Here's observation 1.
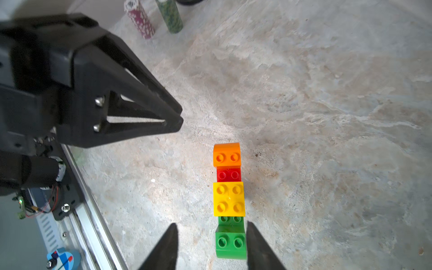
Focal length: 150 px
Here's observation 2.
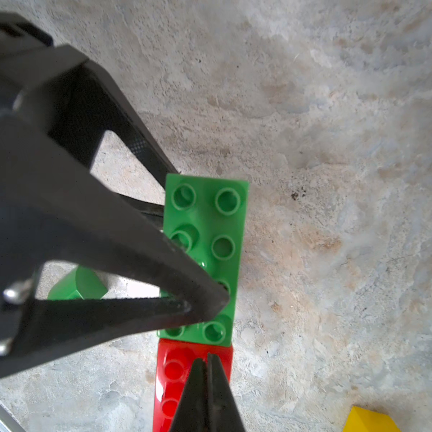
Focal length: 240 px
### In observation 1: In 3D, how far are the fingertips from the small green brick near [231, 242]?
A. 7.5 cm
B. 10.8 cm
A. 7.5 cm

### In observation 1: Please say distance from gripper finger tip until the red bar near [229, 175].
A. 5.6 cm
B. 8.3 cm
B. 8.3 cm

